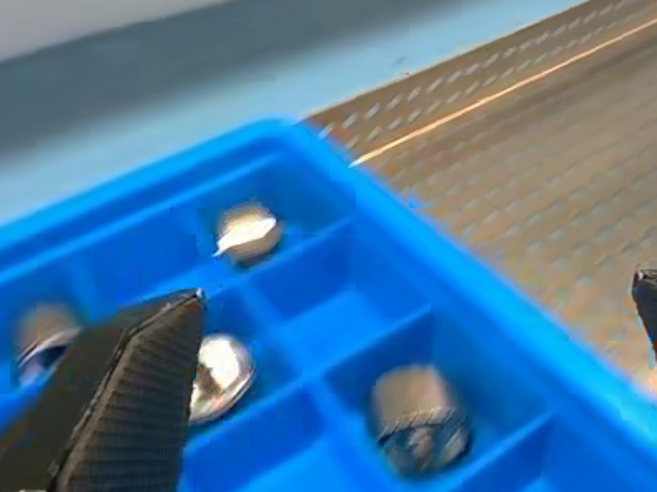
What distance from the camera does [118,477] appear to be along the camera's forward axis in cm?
7.3

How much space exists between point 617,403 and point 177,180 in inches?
7.79

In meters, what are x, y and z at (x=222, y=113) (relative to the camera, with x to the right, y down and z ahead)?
(-0.071, -0.089, 0.439)

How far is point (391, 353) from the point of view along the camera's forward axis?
23.5 cm

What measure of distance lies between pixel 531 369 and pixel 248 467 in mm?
100

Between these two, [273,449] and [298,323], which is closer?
[273,449]

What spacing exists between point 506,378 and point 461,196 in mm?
155

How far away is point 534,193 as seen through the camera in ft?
1.128

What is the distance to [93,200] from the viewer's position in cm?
28.0

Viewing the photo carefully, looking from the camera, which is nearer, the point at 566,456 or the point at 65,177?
the point at 566,456

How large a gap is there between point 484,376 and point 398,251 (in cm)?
5.5

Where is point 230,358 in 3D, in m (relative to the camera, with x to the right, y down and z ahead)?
(-0.036, 0.041, 0.244)

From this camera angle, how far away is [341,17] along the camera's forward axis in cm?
53.4

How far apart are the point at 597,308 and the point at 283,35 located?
34.5 centimetres

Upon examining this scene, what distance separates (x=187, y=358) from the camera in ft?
0.320

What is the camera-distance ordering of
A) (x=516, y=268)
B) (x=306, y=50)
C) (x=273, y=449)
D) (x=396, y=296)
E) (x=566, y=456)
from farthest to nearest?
(x=306, y=50) → (x=516, y=268) → (x=396, y=296) → (x=273, y=449) → (x=566, y=456)

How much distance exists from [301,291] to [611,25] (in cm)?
32.0

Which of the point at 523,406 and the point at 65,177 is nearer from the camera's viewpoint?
the point at 523,406

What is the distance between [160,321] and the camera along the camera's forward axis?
88mm

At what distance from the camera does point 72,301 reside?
0.270 meters

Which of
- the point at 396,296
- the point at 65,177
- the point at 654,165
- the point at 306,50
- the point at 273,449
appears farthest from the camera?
the point at 306,50

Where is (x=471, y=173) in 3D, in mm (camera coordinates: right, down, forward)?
(81, -41, 363)

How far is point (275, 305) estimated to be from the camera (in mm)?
272
